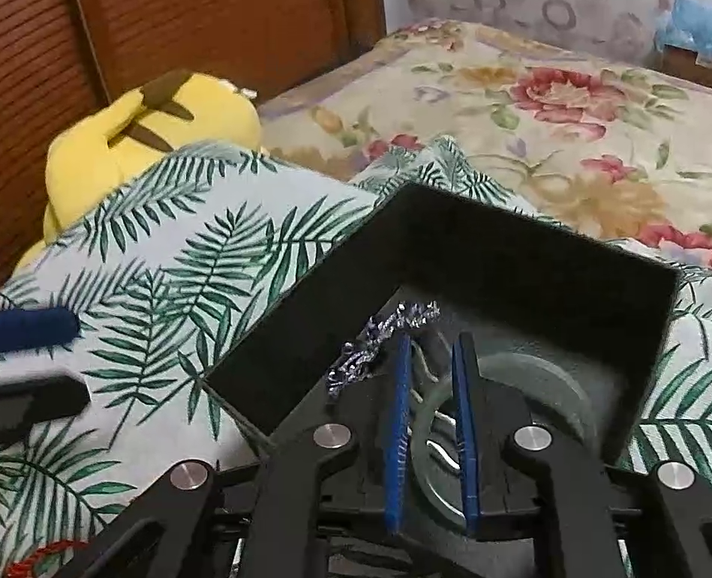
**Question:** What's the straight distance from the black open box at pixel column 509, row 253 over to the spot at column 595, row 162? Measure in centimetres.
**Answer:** It's about 67.8 centimetres.

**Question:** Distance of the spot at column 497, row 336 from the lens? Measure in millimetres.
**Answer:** I'd estimate 207 millimetres.

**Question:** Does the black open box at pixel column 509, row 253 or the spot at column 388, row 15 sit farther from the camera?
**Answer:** the spot at column 388, row 15

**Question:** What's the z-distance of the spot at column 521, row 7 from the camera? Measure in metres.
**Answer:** The depth is 1.633 metres.

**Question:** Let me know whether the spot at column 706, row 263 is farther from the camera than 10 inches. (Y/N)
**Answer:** Y

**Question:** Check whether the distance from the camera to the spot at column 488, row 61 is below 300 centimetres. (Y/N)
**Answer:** Y

